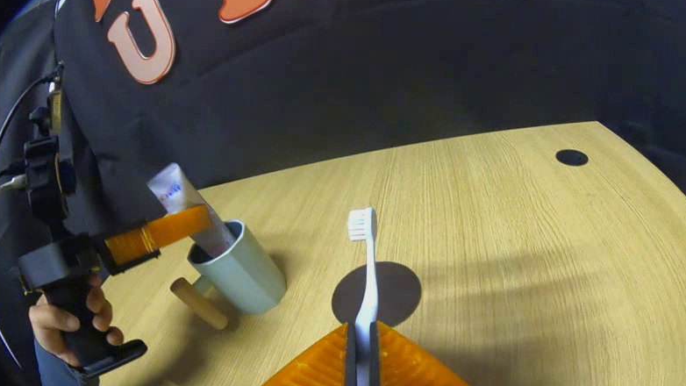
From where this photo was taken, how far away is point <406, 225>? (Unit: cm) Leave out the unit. 37.7
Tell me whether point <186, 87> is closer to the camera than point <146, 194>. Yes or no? yes
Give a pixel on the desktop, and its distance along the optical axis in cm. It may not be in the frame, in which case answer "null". <539, 249>, 26.1 cm
